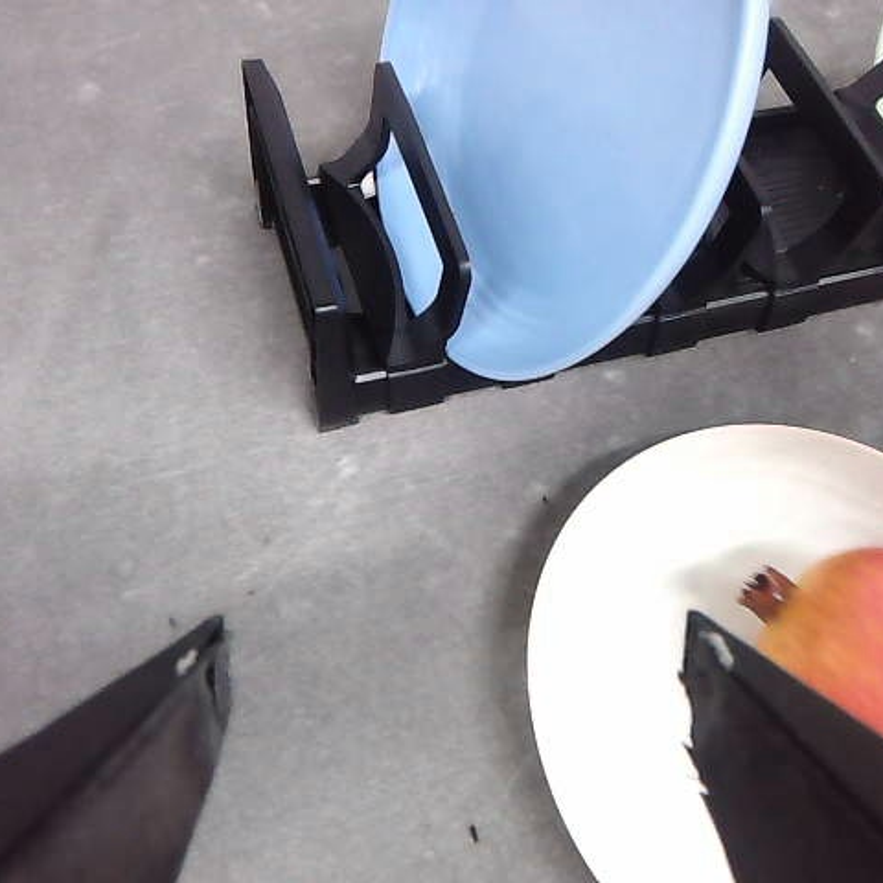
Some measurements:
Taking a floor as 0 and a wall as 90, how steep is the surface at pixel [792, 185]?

approximately 9°

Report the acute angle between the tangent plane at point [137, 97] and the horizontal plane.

approximately 0°

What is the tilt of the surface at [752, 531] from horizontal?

approximately 14°

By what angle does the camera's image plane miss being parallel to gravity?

approximately 62°

